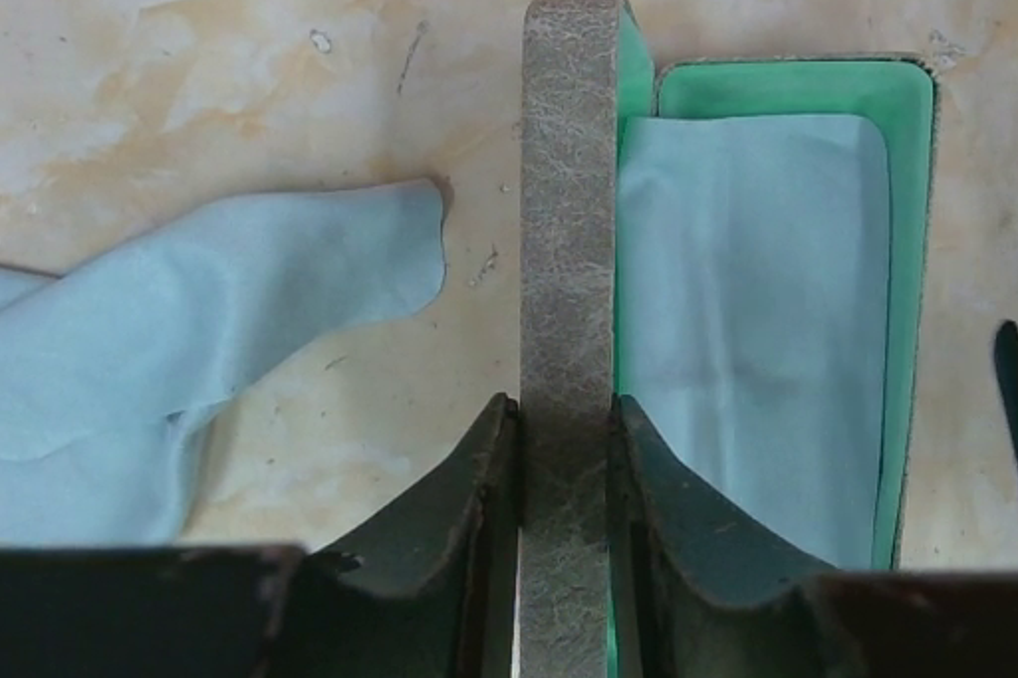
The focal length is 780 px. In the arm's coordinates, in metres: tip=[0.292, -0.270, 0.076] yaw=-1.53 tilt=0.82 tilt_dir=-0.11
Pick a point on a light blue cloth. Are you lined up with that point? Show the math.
Light blue cloth: pixel (82, 385)
Spot straight below the gripper: (566, 416)
Offset right in the picture ≈ -0.109 m
Offset up in the picture ≈ 0.001 m
Picture right, in the arm's axes = (cos(yaw), sin(yaw)) = (cos(-1.53), sin(-1.53)) = (0.041, -0.999)
Picture up, in the arm's axes = (-sin(yaw), cos(yaw)) = (0.999, 0.041)
Move = offset right × picture right + offset up × picture up = -0.109 × (0.041, -0.999) + 0.001 × (0.999, 0.041) = (-0.003, 0.109) m
Target = tip + move = (0.292, -0.270) + (-0.003, 0.109) = (0.289, -0.161) m
Distance to move = √((-0.003)² + 0.109²) = 0.109 m
Lined up (within 0.02 m)? 0.109 ≥ 0.02, so no
